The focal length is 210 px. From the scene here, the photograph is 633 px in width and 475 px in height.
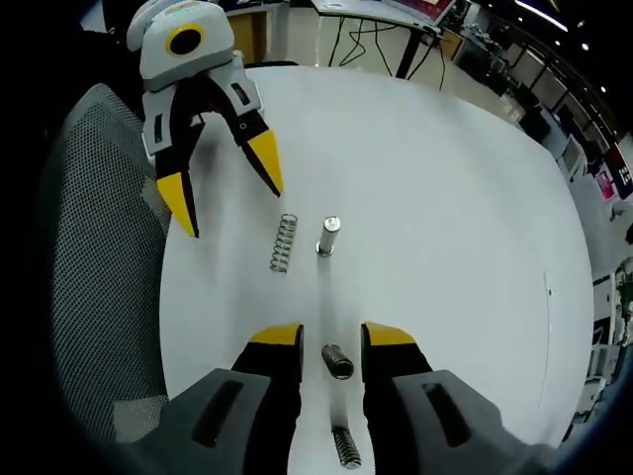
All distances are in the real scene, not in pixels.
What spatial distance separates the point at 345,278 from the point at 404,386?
137 mm

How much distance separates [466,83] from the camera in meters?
2.077

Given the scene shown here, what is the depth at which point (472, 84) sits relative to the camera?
214.6cm

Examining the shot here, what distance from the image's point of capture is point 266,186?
21.3 cm

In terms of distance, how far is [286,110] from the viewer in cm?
26.5

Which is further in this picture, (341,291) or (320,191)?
(320,191)

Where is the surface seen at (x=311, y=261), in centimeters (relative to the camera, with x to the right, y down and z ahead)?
(-1.2, 2.4, 18.8)

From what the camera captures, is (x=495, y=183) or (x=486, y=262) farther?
(x=495, y=183)

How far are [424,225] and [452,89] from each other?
285.3 centimetres

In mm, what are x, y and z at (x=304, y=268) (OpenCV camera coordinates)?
(-18, 30, 185)

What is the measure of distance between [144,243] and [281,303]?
0.572ft

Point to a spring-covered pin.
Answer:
(336, 363)

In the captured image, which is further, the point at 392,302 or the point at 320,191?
the point at 320,191

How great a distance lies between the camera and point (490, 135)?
0.325 metres

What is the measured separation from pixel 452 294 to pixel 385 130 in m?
0.234

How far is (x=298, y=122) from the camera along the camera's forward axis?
25.5cm

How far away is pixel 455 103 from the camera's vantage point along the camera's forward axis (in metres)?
0.351

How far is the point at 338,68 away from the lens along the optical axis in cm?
33.7
